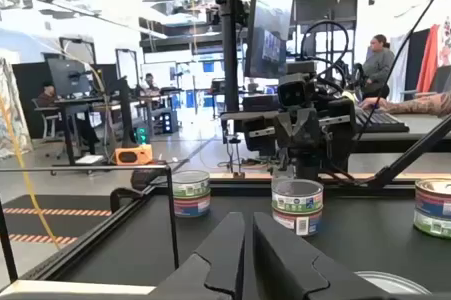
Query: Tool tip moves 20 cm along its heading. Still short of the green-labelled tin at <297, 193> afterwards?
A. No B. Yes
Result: B
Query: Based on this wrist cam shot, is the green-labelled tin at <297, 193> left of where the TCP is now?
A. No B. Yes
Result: A
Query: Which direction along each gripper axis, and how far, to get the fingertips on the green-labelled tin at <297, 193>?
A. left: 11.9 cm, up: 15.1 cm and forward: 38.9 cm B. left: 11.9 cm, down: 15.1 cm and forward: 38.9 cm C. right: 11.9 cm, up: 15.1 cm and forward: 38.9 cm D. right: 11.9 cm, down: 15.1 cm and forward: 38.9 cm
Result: D
